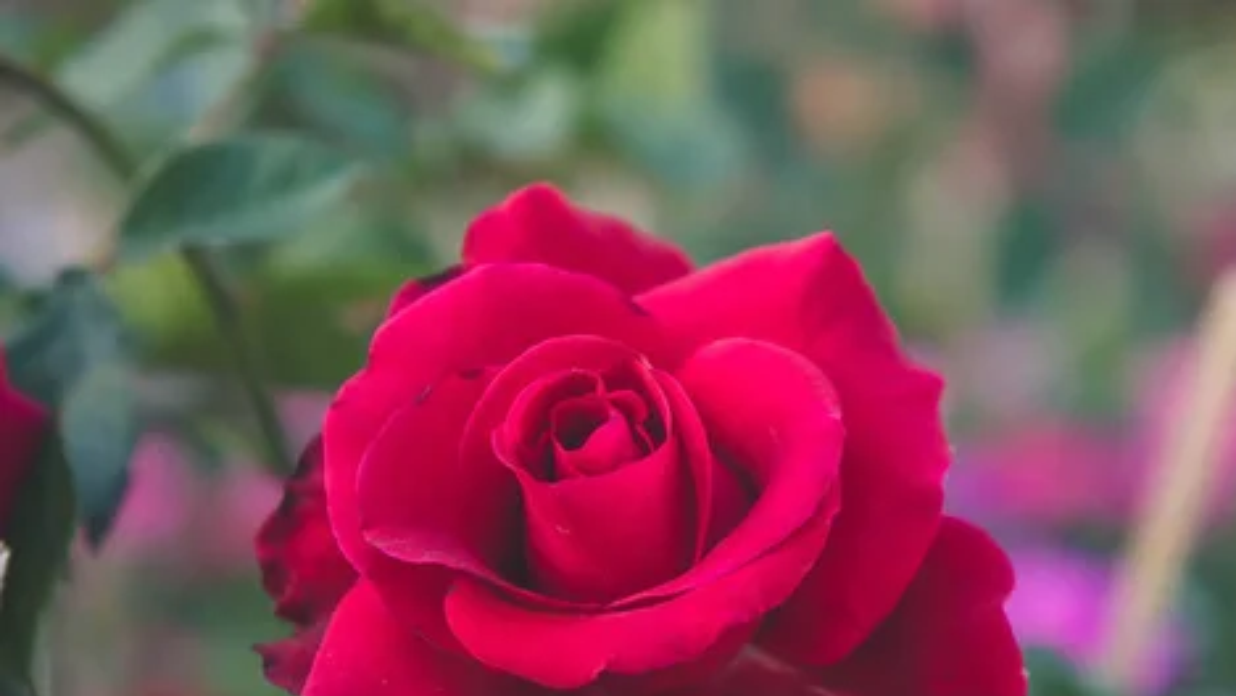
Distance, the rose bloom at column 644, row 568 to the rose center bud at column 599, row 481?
Close to 14 millimetres.

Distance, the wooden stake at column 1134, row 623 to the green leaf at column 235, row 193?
Close to 203 millimetres.

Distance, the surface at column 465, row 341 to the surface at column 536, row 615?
Close to 42 millimetres.

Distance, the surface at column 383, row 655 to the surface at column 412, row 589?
Close to 9 millimetres.

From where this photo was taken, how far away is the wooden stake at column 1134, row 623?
I'd say 534 millimetres.

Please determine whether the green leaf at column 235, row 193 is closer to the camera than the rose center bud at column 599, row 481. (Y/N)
N

